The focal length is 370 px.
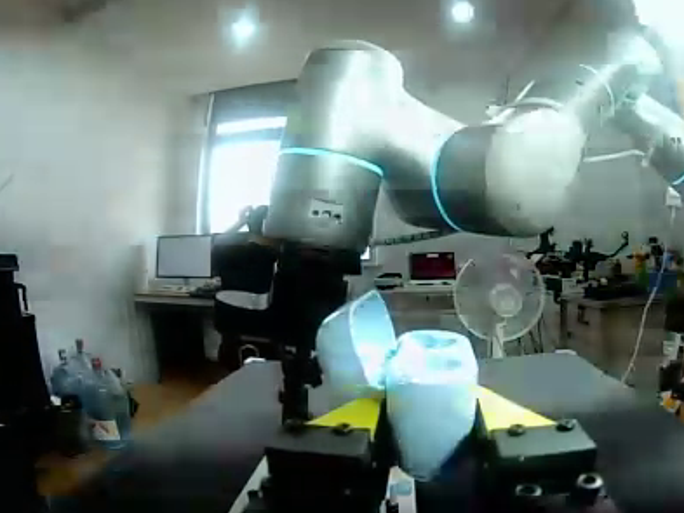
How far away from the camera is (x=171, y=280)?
2.79m

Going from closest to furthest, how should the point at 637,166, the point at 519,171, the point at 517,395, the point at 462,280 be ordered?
the point at 519,171 → the point at 517,395 → the point at 462,280 → the point at 637,166

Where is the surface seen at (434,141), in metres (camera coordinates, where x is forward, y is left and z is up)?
(0.284, -0.073, 0.095)

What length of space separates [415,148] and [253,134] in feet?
10.39

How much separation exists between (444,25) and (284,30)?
1142 mm

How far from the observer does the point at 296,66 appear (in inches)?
107.92

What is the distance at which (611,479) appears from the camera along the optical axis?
21.9 centimetres

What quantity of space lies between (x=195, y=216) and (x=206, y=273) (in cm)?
69.4

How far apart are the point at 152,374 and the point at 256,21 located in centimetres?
277.3

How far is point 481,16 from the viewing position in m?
1.98

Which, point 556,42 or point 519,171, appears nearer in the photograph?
point 519,171

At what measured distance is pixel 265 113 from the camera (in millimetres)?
3059

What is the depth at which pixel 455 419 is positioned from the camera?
9.2 cm

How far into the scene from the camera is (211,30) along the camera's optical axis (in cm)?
217.7

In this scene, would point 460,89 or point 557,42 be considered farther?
point 460,89

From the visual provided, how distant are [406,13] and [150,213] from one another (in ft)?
8.24

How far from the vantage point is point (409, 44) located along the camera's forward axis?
240.0 centimetres

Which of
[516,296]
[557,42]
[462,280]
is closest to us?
[516,296]

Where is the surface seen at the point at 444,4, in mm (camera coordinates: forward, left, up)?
(1922, -572, 1664)

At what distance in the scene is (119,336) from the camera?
240.1 centimetres

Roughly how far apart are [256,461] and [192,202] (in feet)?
10.33

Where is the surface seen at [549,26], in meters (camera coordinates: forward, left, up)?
(1.930, -1.373, 1.680)
